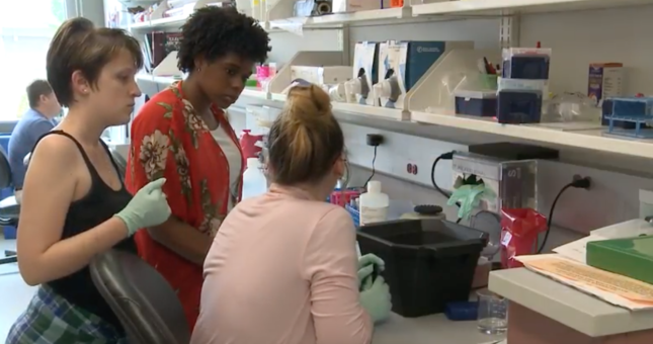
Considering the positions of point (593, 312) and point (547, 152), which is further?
point (547, 152)

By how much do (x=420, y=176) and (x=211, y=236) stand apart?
2.82 feet

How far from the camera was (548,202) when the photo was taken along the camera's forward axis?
5.80ft

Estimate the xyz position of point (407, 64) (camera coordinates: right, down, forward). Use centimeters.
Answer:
(22, -29, 185)

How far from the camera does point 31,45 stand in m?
5.60

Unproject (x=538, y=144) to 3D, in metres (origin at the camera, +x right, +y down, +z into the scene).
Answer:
(0.57, -0.07, 1.82)

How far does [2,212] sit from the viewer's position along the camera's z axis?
4442mm

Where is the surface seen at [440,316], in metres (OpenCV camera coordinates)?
(0.26, 0.33, 1.55)

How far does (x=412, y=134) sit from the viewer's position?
91.6 inches

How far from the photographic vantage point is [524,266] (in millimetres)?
1151

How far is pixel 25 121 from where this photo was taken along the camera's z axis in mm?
4546

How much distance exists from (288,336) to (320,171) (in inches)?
11.6

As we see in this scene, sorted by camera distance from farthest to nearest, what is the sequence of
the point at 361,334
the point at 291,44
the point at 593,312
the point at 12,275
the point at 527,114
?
the point at 12,275, the point at 291,44, the point at 527,114, the point at 361,334, the point at 593,312

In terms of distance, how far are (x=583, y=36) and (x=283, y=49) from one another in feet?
6.05

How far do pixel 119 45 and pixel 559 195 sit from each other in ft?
3.65

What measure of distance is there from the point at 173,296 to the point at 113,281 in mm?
188

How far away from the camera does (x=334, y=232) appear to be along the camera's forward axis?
1.15 meters

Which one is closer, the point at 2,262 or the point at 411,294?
the point at 411,294

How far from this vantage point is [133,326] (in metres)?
1.17

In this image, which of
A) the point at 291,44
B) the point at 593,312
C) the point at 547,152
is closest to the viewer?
the point at 593,312

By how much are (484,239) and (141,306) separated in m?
0.82

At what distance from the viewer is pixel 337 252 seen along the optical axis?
1.14m

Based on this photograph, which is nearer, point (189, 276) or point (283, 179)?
point (283, 179)
